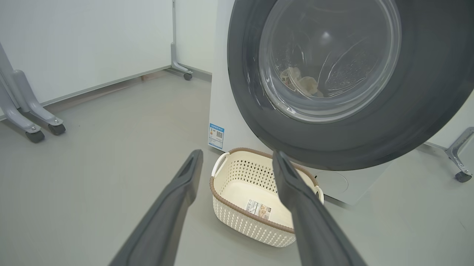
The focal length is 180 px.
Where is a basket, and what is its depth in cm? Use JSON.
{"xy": [265, 211], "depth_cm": 58.8}
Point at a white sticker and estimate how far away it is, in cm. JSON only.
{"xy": [216, 130], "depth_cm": 72.5}
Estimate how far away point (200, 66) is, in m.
1.462
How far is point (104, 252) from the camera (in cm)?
44.9
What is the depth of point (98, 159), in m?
0.692
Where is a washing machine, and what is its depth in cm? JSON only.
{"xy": [343, 73], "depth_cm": 47.9}
